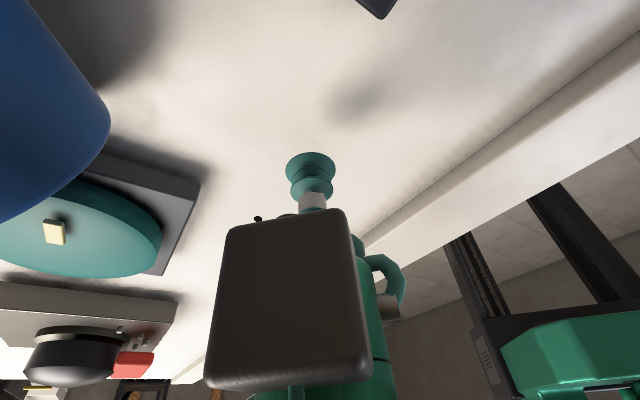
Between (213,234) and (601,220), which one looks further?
(601,220)

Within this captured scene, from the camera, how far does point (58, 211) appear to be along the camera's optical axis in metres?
0.138

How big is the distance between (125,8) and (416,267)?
278.1cm

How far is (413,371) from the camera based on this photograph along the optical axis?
143.23 inches

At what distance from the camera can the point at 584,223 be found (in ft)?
2.726

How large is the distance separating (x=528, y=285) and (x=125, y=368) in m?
3.558

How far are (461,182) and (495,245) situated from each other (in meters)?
2.636

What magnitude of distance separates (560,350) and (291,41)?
2.079ft

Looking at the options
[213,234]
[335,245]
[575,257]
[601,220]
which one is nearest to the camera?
[335,245]

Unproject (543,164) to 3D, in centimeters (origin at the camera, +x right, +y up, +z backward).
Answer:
(13.6, 2.2, -16.6)

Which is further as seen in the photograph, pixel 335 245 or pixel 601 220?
pixel 601 220

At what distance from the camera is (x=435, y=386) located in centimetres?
333.6

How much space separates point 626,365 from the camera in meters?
0.419

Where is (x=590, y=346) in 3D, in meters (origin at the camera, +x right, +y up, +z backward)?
(0.439, -0.238, -0.442)

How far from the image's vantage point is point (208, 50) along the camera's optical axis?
118mm

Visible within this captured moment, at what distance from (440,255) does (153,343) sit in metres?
2.460

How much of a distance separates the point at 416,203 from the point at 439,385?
13.334ft

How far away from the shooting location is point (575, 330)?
459mm

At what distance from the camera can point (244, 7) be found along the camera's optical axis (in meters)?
0.107

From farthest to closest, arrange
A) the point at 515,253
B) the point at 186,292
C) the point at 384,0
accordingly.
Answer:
the point at 515,253 → the point at 186,292 → the point at 384,0

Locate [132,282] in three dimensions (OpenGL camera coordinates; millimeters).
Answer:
(-199, -87, -288)

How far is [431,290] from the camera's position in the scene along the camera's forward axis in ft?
10.236

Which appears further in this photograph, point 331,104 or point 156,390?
point 156,390
